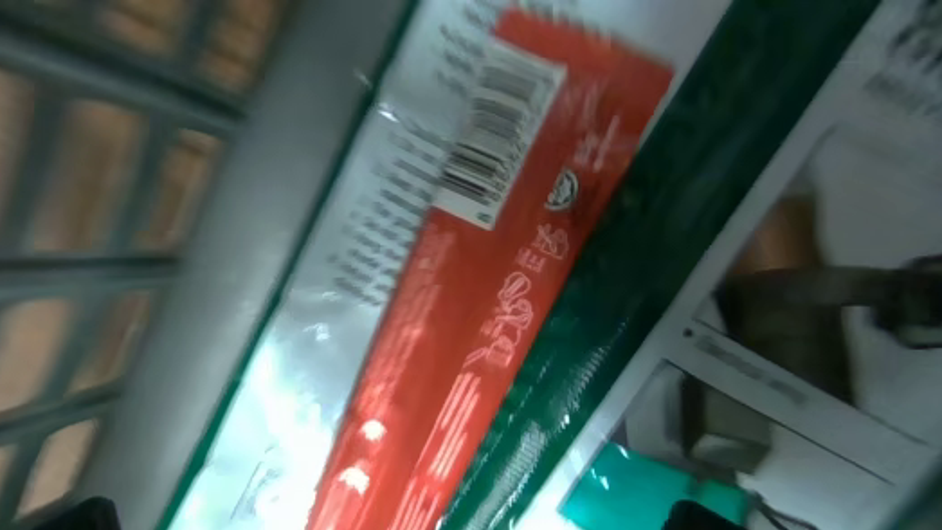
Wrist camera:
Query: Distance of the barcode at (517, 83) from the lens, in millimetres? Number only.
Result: 117
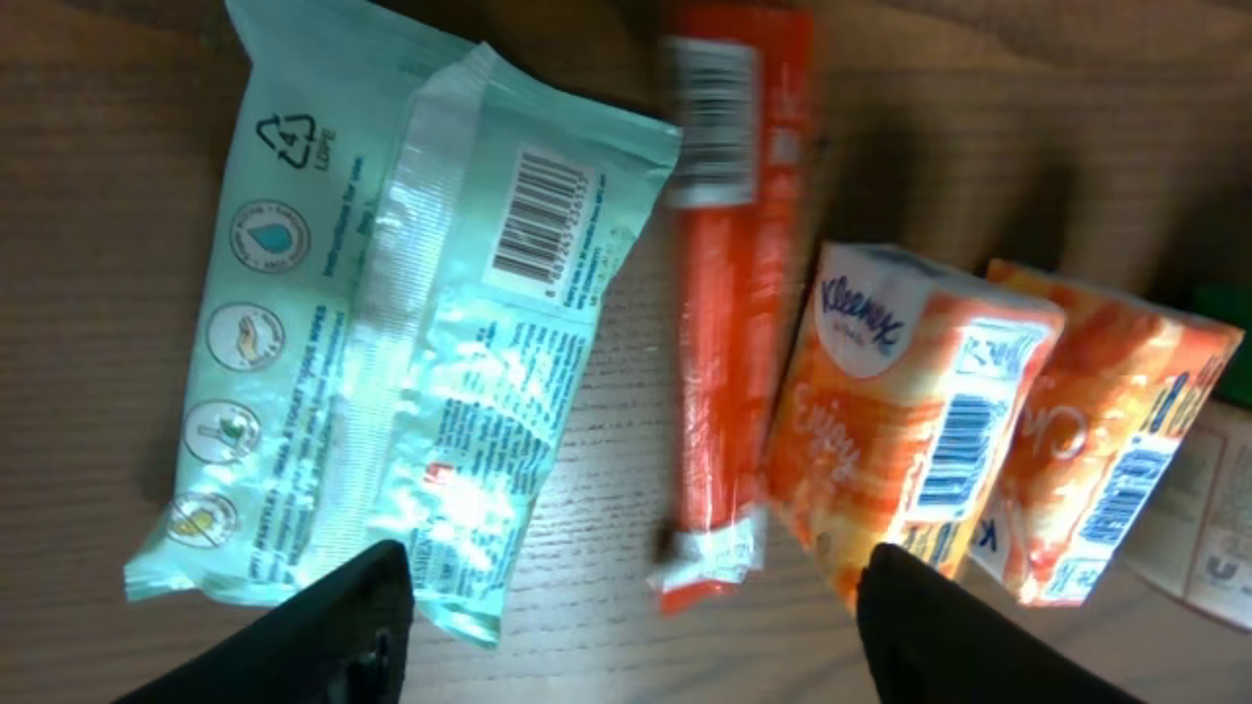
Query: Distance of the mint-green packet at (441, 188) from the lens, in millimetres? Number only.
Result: 116
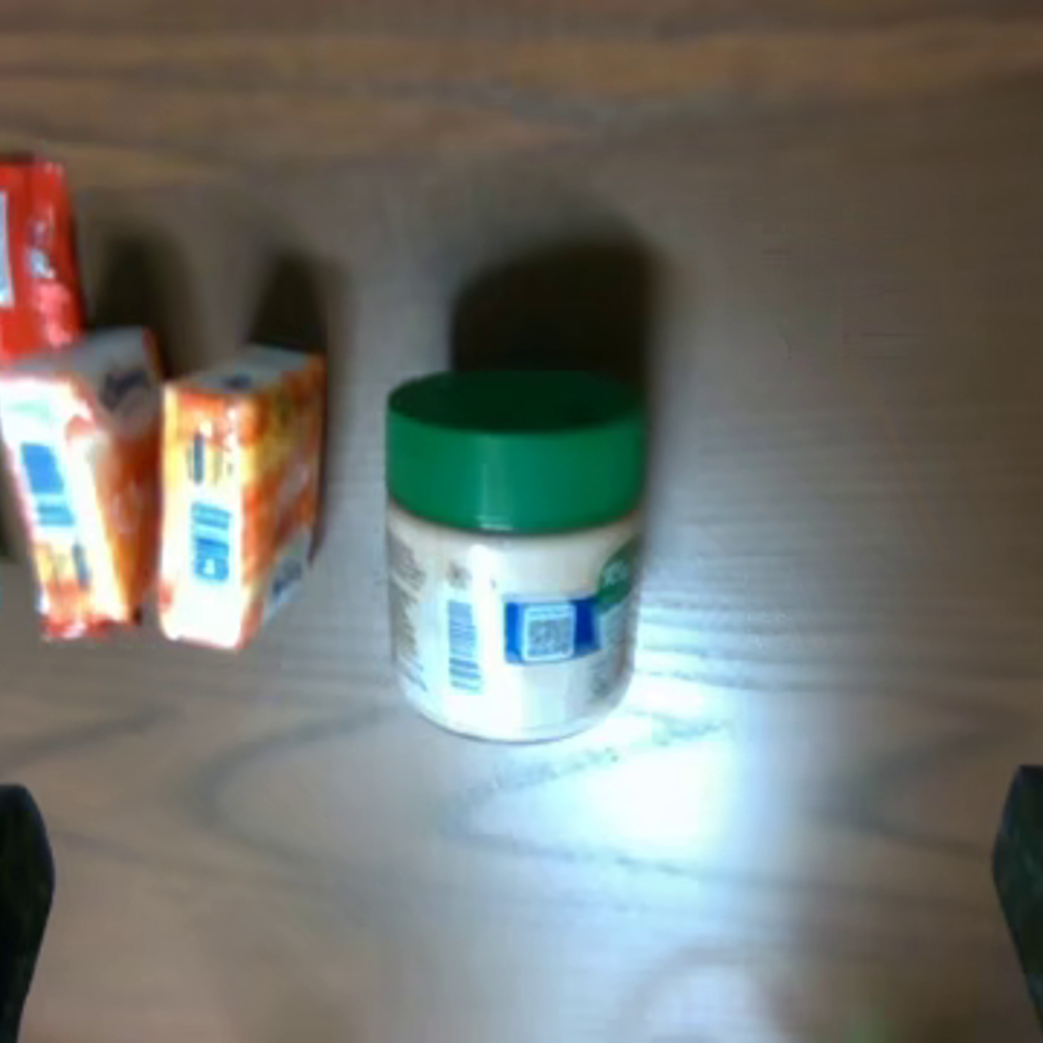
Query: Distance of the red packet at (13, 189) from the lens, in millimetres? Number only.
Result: 272
